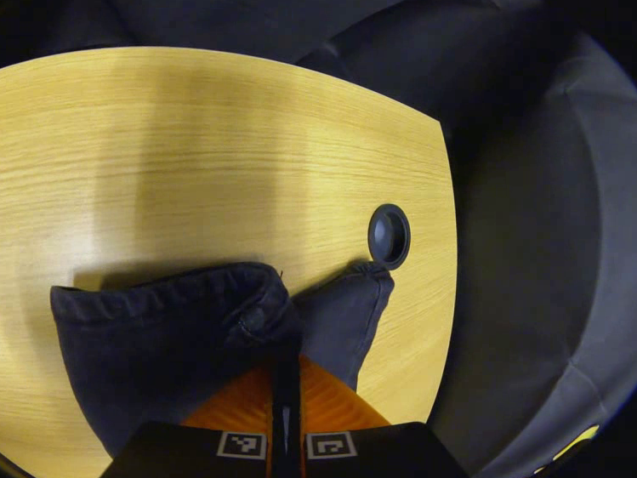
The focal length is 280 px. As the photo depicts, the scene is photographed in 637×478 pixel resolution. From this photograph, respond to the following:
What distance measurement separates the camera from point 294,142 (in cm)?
17.5

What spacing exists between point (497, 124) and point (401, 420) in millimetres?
469

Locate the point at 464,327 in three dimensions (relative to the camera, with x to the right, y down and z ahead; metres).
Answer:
(0.207, 0.136, 0.322)

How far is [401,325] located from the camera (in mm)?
260

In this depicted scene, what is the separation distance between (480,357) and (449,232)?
19.9 cm

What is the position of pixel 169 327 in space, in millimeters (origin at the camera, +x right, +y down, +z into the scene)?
(-73, 50, 113)

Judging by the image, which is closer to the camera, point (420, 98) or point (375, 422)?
point (375, 422)

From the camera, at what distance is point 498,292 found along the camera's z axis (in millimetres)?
281

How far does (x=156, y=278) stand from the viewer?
120 mm

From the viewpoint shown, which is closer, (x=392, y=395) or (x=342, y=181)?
(x=342, y=181)

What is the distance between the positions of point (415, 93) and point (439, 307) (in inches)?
14.25

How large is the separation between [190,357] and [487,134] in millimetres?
399

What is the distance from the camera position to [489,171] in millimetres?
285

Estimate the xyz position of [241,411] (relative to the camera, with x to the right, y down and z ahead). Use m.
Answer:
(-0.027, 0.073, 0.079)

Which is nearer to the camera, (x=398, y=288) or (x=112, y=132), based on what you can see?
(x=112, y=132)

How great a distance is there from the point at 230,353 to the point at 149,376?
1.86 inches

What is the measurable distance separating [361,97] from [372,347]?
0.262 meters

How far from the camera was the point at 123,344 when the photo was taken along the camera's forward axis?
0.097m

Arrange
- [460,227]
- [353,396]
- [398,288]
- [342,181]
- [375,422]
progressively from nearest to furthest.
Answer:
[375,422]
[353,396]
[342,181]
[398,288]
[460,227]

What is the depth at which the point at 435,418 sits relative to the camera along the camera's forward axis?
34.1cm

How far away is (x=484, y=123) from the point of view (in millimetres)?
282

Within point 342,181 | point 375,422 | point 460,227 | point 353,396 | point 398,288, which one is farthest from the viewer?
point 460,227

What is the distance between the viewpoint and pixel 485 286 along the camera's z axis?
0.982 ft
